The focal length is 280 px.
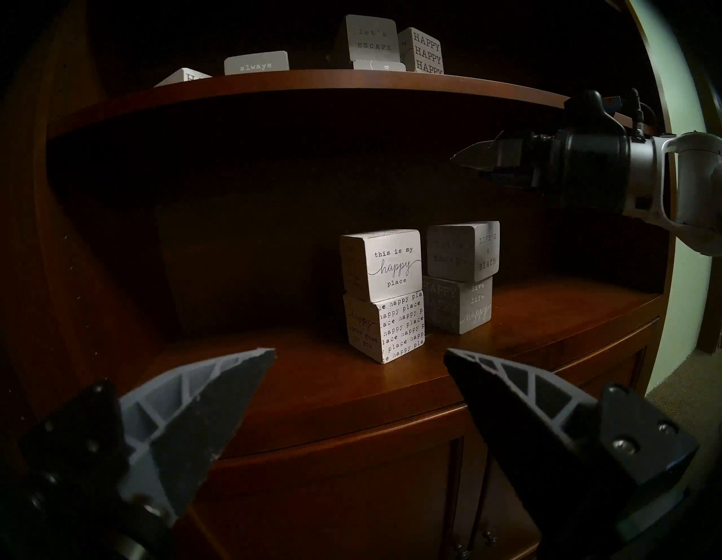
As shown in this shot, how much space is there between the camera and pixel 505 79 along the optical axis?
0.546 metres

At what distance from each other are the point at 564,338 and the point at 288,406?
0.346 meters

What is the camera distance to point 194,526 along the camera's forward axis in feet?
0.832

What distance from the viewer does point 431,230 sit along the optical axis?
15.33 inches

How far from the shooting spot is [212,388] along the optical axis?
0.261 feet

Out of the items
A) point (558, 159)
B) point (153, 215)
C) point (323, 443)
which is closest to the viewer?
point (558, 159)

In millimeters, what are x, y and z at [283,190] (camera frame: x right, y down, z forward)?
(-136, -160, 488)

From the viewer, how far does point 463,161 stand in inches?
10.51

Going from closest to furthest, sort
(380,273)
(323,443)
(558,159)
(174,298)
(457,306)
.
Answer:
1. (558,159)
2. (323,443)
3. (380,273)
4. (457,306)
5. (174,298)

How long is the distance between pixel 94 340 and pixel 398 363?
345mm

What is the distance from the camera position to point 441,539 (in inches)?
14.39

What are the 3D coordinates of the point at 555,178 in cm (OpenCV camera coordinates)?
(17.5, -8.9, 22.2)

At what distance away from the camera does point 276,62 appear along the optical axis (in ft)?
0.937

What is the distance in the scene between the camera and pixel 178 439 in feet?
0.205

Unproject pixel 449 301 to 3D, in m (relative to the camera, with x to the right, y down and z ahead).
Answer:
(0.127, 0.032, 0.379)

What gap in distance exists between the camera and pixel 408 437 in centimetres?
28.2

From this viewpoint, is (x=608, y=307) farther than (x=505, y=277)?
No

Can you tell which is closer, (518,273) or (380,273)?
(380,273)

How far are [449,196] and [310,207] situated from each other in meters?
0.290

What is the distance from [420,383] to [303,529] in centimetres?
24.8

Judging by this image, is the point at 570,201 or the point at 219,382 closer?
the point at 219,382

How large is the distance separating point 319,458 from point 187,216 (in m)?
0.438

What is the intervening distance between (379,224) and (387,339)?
283 millimetres
